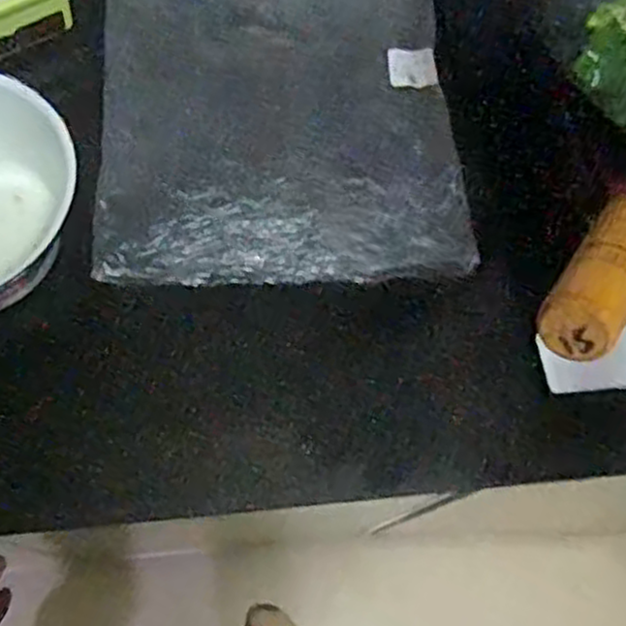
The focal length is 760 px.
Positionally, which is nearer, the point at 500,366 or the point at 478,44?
the point at 500,366

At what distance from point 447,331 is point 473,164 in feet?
0.45

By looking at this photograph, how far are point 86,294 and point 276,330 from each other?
5.85 inches

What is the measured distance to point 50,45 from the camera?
25.08 inches

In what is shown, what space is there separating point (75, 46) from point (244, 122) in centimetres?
17.6

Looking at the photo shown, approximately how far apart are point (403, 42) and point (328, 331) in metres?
0.28

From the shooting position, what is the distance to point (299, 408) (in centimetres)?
59.6

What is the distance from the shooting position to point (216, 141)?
2.038 feet

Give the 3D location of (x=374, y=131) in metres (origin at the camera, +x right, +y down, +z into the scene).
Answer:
(0.050, -0.153, 0.641)

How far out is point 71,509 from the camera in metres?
0.58

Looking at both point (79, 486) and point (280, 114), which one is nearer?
point (79, 486)

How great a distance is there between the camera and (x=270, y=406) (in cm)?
59.5

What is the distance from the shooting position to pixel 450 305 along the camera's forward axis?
23.13 inches

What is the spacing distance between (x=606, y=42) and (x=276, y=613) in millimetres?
915

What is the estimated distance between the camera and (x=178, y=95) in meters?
0.63

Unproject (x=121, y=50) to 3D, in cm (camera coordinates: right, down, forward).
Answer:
(-16.5, -22.7, 62.7)

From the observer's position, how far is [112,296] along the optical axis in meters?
0.57

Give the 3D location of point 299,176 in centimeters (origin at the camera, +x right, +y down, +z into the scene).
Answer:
(-1.2, -11.2, 61.9)

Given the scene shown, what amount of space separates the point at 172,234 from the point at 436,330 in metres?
0.21

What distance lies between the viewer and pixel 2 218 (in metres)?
0.58
